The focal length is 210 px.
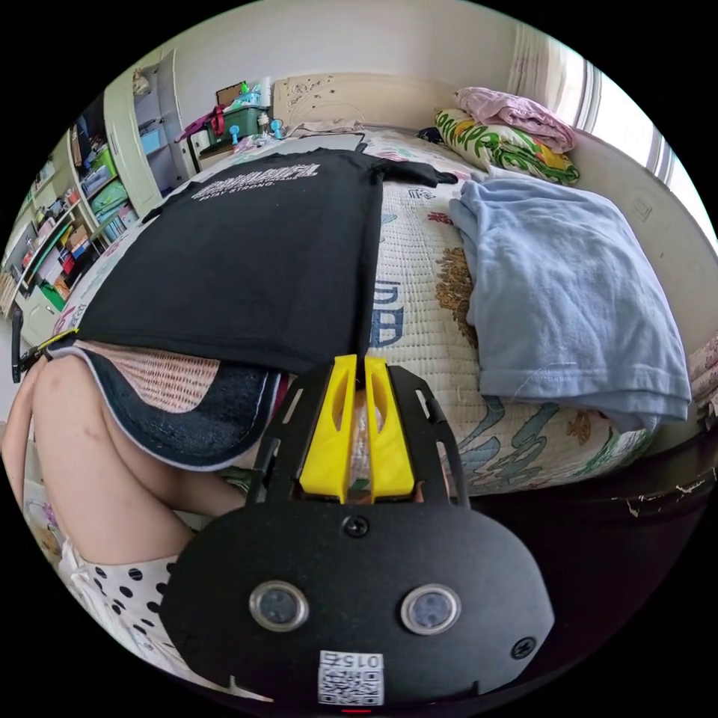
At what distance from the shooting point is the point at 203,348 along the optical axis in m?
0.343

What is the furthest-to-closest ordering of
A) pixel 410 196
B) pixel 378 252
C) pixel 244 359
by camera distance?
pixel 410 196 → pixel 378 252 → pixel 244 359

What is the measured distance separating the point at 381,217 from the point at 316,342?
462 millimetres

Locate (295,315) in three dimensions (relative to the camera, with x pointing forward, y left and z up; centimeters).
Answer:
(37.0, 11.1, 8.7)

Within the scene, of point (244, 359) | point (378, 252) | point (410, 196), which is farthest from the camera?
point (410, 196)

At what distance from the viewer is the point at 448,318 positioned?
38.6 cm

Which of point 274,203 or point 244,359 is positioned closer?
point 244,359

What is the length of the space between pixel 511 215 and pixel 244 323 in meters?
0.682

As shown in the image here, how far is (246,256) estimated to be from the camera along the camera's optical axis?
1.436 ft

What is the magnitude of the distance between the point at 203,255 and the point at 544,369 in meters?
0.785

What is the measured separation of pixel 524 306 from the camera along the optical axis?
0.254m

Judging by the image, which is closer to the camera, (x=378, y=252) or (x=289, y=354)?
(x=289, y=354)

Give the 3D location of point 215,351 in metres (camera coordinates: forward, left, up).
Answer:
(0.340, 0.261, 0.022)

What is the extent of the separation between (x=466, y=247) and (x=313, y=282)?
1.334ft

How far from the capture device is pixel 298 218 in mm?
505

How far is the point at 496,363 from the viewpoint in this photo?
0.948 ft

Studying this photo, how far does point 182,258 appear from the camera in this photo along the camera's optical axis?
45.0cm

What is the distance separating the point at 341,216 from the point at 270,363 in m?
0.466

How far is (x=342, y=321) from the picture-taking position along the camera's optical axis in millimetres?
373

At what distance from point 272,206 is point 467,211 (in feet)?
1.974

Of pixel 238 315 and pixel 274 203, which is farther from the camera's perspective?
pixel 274 203

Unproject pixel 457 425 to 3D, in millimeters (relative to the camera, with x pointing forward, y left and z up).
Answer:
(316, -168, -101)

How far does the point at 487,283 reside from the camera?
315 millimetres
